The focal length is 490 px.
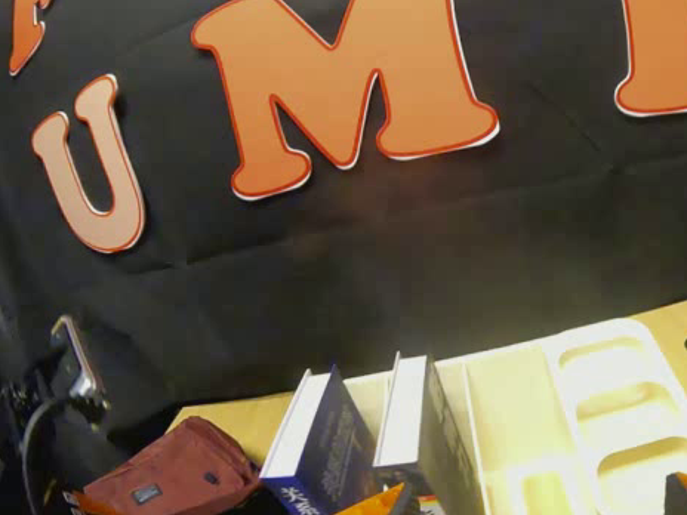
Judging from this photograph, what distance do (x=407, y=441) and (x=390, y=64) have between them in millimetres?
487

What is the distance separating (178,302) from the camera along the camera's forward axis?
2.659 feet

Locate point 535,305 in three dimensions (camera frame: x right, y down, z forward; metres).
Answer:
(0.296, 0.086, 0.691)

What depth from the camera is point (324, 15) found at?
543 millimetres

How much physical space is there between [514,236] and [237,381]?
59.4cm

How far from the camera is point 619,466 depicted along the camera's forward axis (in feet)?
1.003

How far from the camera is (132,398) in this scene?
2.980ft

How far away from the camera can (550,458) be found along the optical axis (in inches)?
18.66

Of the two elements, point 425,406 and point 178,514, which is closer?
point 425,406

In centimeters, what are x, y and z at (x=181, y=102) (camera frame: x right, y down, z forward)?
(-25.3, -24.4, 63.1)

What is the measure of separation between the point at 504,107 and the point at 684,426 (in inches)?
18.66

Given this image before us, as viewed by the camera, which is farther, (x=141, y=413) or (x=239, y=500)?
(x=141, y=413)

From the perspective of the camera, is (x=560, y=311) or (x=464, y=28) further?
(x=560, y=311)

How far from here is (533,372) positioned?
45.0cm

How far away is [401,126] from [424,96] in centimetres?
5.2

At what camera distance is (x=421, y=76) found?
1.831 feet

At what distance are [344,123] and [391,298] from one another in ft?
0.992

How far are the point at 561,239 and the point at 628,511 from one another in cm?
46.5

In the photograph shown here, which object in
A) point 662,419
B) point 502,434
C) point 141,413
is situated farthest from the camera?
point 141,413

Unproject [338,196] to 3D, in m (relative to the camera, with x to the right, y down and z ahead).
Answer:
(-0.010, -0.095, 0.656)

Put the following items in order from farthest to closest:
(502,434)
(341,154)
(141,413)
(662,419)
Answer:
(141,413) > (341,154) > (502,434) > (662,419)

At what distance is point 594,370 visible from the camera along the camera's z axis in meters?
0.405

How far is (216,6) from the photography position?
1.827ft
